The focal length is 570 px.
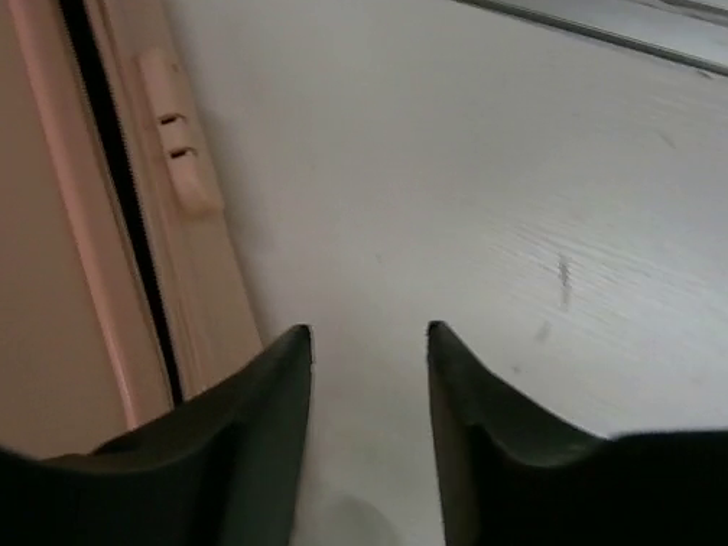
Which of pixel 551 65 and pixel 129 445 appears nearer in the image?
pixel 129 445

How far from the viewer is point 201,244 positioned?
0.265m

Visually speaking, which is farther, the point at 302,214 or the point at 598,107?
the point at 302,214

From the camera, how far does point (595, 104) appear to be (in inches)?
11.18

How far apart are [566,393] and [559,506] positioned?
25.1cm

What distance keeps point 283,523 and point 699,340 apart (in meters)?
0.231

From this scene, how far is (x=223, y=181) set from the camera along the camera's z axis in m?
0.343

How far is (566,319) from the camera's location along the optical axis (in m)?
0.280

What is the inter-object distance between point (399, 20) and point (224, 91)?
11.3 centimetres

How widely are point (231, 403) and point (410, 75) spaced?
0.855ft

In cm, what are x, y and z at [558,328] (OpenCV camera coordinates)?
(9.7, 2.8, 28.1)

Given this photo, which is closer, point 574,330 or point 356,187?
point 574,330

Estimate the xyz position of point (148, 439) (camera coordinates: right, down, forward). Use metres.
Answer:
(-0.029, 0.022, 0.078)

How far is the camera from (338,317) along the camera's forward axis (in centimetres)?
31.4

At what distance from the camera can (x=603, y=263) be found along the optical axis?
0.277 meters

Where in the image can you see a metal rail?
(575, 12)

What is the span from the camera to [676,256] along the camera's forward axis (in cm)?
26.8

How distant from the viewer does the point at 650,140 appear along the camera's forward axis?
27.5 cm
